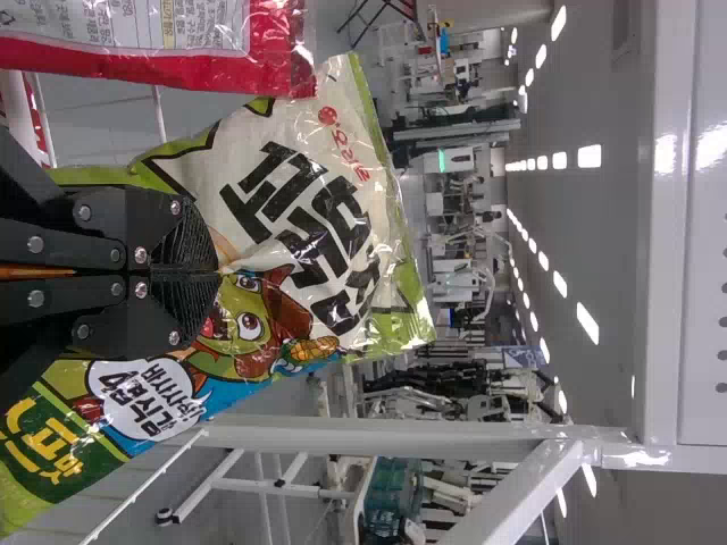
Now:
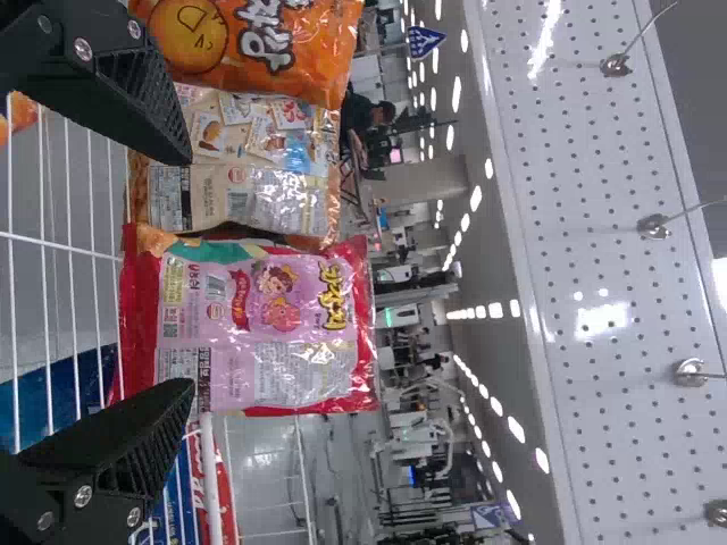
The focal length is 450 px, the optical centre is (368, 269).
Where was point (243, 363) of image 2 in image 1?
out of view
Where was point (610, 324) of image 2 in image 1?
out of view
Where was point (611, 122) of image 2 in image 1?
out of view
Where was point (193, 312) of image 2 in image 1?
out of view
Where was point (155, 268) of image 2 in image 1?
out of view
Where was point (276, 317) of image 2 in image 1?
out of view
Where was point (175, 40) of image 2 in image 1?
out of view
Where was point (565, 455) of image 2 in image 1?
[682, 231]
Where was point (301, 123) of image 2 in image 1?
out of view
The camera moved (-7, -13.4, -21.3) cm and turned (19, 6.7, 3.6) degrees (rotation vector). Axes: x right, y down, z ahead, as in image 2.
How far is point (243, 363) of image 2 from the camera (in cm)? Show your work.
In image 1: out of view, so can't triangulate
Depth ≈ 37.3 cm
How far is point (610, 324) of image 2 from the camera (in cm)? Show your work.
In image 1: out of view, so can't triangulate
Depth ≈ 43.4 cm
